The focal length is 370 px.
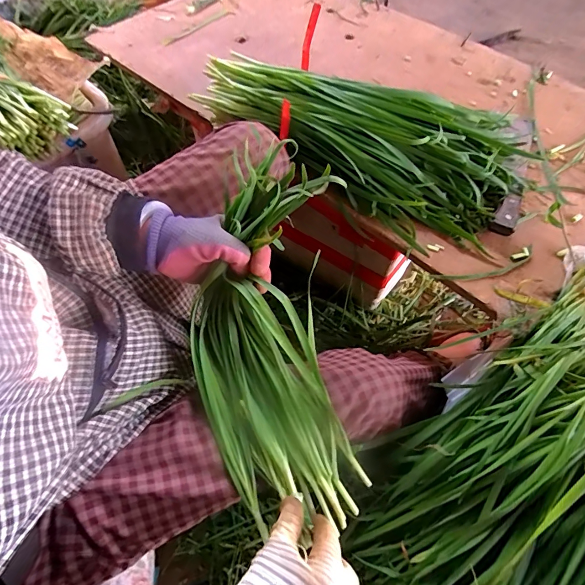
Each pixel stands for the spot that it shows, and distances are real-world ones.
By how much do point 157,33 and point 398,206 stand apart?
0.672 metres

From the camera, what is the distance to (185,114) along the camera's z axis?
65.7 centimetres

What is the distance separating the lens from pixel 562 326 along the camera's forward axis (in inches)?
15.94

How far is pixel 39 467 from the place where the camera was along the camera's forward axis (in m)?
0.252

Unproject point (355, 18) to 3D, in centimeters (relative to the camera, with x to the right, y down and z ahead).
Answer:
(13.9, -60.0, 80.1)

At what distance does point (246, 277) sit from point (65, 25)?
3.663ft

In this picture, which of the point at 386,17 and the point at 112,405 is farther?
the point at 386,17

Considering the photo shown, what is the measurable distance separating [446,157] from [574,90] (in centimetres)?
39.5

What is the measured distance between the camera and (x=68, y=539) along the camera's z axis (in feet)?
1.052

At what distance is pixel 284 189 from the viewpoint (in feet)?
1.205

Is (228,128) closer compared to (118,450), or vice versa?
(118,450)

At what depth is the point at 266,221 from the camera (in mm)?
379

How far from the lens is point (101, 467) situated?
33.9 centimetres

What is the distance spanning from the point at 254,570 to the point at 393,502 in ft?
0.685

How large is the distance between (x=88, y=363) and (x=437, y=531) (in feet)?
1.269

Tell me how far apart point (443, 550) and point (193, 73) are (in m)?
0.798

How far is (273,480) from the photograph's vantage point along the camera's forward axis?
35.1 centimetres

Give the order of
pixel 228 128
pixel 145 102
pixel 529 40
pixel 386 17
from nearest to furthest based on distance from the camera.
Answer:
1. pixel 228 128
2. pixel 386 17
3. pixel 145 102
4. pixel 529 40

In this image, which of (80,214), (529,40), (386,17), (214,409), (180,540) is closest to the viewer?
(80,214)

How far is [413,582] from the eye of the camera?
37.3 cm

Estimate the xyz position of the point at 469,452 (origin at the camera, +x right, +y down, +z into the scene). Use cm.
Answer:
(18.5, 16.7, 38.2)

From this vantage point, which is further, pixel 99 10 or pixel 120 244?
pixel 99 10

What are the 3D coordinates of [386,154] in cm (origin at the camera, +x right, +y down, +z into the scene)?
(12.3, -18.0, 47.6)
